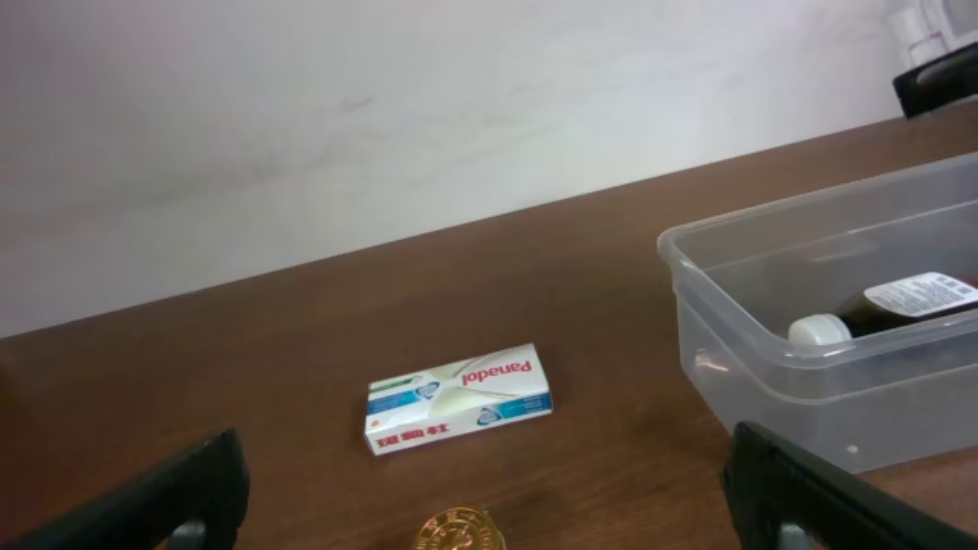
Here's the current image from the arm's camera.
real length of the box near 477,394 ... 4.8 in
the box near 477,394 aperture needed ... 1.9 in
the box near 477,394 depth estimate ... 12.8 in
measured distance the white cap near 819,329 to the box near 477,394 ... 8.2 in
